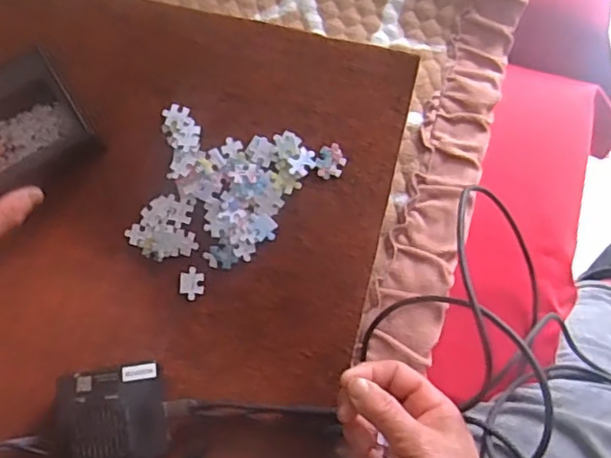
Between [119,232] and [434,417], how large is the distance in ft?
0.999

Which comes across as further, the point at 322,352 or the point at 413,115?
the point at 413,115

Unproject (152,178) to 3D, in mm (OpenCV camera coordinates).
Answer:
(-136, -45, 522)

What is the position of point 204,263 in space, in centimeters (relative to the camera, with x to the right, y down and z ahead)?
(-8.8, 3.0, 51.8)

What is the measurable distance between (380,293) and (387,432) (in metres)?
0.135

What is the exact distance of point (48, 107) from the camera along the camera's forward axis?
518mm

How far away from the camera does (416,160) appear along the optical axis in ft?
1.742

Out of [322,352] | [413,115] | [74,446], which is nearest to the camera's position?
[74,446]

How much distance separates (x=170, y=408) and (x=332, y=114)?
27.6 cm

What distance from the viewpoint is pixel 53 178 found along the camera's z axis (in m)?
0.523

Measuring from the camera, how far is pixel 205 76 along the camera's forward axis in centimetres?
52.2

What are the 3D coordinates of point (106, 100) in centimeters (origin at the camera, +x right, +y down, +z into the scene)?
(-18.0, -11.7, 52.7)

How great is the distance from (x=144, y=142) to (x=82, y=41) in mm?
112

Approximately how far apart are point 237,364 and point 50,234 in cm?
20.3

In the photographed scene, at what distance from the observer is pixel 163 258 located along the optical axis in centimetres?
52.0

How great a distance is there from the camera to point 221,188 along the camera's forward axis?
514 millimetres

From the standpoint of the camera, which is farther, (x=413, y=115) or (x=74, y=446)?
(x=413, y=115)

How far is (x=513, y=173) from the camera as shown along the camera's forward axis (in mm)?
598

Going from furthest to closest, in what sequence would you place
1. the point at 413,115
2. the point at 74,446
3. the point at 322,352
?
the point at 413,115 > the point at 322,352 > the point at 74,446

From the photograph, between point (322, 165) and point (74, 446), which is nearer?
point (74, 446)

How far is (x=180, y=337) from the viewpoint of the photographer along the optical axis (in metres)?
0.510

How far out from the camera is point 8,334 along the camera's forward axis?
0.493 m

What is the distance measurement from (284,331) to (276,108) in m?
0.192
